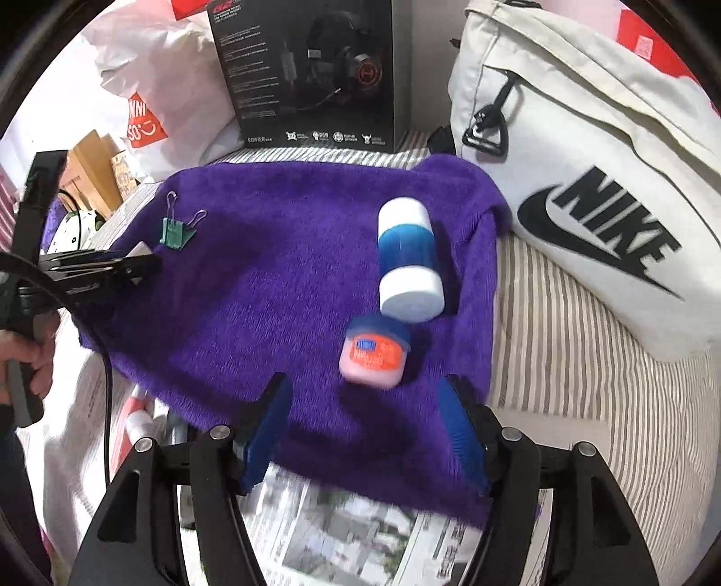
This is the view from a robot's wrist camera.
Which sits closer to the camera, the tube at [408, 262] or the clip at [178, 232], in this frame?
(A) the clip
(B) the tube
B
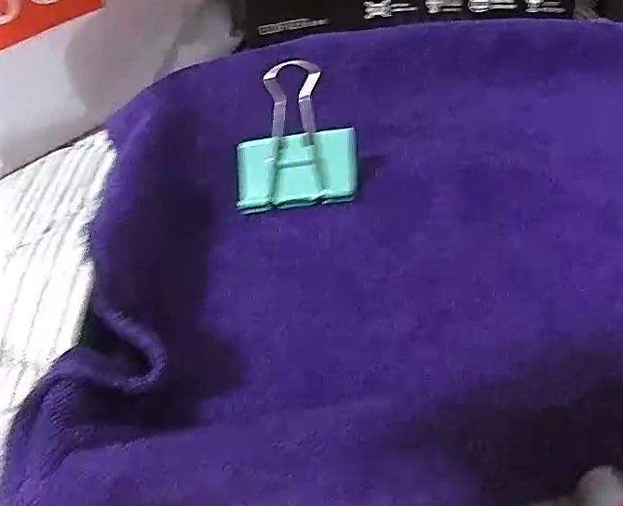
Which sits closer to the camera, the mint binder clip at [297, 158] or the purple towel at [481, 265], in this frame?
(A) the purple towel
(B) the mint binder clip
A
